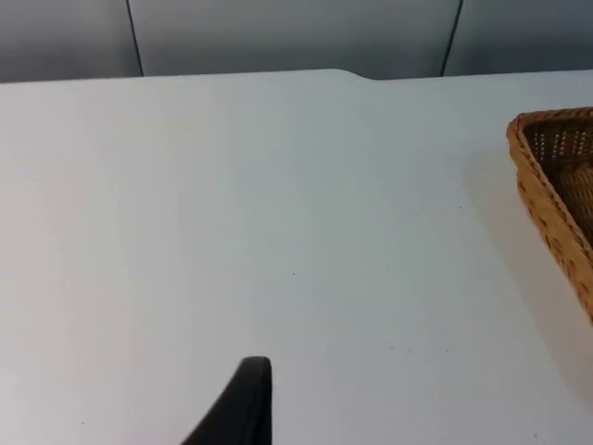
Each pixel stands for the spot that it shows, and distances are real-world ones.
Prompt: Find the distance between the spot at pixel (35, 163) and the spot at pixel (457, 45).
Response: 53.5 cm

Prompt: Is the spot at pixel (35, 163) or the spot at pixel (154, 48) the nearer one?
Response: the spot at pixel (35, 163)

Prompt: Looking at this photo, what's the depth of the spot at pixel (567, 352)?
Response: 46.2 cm

Prompt: For this image, determine the depth of the spot at pixel (457, 45).
Response: 75.3 cm

Prompt: Give the depth of the spot at pixel (106, 40) relative to the camera.
Response: 71.5 cm

Prompt: Where along the depth axis is the spot at pixel (445, 105), counting from the camera?
Response: 67.1 cm

Prompt: Is it more than 20 cm from the camera to the spot at pixel (541, 422)? (yes/no)
Response: yes

Prompt: Straight-line distance, the spot at pixel (154, 48) to the spot at pixel (541, 422)?
Response: 59.9 cm

